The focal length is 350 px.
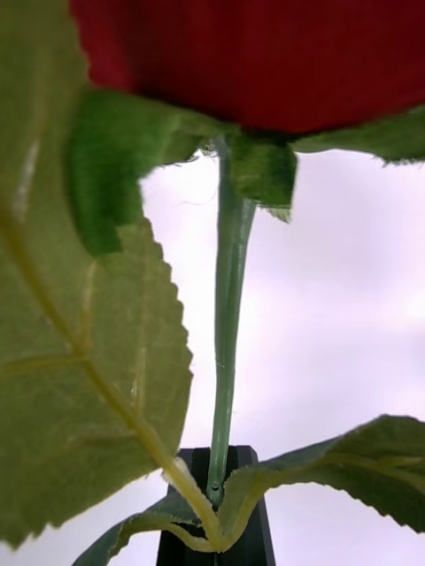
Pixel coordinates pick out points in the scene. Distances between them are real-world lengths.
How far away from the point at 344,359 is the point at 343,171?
0.107m

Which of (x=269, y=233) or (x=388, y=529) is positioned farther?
(x=388, y=529)

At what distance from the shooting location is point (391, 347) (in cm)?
20.7

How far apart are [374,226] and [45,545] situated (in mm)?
271

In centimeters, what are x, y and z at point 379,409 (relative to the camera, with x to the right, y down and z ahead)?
(10.7, 7.8, 21.6)

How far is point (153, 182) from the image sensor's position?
17.3cm

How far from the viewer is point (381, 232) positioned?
0.626 ft

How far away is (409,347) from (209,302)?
126 millimetres

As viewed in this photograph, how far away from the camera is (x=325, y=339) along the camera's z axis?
7.93 inches

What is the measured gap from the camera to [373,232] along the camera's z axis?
0.190 metres

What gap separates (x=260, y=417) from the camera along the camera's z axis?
0.683 feet

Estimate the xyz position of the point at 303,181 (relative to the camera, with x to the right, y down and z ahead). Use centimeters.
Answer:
(4.9, -5.3, 18.0)

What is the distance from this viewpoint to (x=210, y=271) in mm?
185

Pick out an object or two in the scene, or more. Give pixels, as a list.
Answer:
- rose stem [227, 355]

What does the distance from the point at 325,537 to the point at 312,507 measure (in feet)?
0.094

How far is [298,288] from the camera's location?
0.193m

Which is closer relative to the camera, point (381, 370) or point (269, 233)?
point (269, 233)

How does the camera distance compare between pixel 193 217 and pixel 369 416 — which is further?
pixel 369 416
